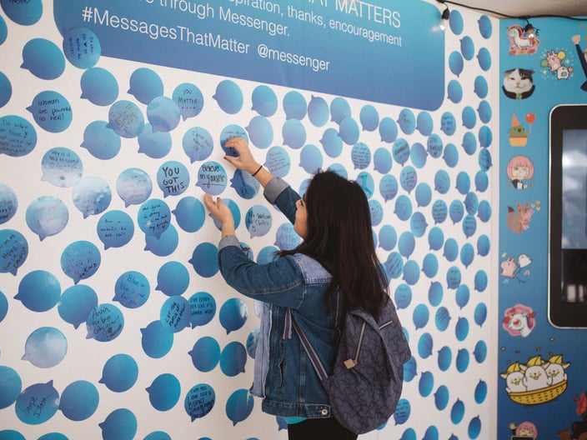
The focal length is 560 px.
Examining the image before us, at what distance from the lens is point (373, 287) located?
5.18ft

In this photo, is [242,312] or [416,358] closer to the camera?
[242,312]

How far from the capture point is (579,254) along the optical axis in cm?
251

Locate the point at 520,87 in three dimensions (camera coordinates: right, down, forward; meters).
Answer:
(1.05, -0.61, 2.55)

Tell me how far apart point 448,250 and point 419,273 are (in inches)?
7.6

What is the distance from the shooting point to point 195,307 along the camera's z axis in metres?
1.77

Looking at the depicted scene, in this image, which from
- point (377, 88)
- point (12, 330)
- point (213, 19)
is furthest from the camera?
point (377, 88)

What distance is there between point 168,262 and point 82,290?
26cm

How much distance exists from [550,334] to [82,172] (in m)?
2.13

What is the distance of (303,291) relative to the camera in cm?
152

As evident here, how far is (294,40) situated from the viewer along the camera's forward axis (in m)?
1.98

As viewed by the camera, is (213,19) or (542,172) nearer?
(213,19)

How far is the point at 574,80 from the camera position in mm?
2542

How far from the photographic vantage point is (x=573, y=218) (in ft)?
8.28

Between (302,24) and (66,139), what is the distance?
93cm

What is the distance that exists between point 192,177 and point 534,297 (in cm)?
171

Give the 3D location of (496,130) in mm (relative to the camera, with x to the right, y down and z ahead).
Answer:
(940, -415, 2567)

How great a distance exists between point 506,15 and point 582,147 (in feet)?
2.30

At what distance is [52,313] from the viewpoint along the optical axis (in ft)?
5.00

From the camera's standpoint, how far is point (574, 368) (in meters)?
2.55

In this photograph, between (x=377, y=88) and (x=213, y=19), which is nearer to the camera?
(x=213, y=19)

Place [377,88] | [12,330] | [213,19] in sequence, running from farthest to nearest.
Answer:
[377,88] > [213,19] > [12,330]

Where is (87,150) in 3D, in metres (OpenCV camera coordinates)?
(-0.58, -0.19, 1.57)
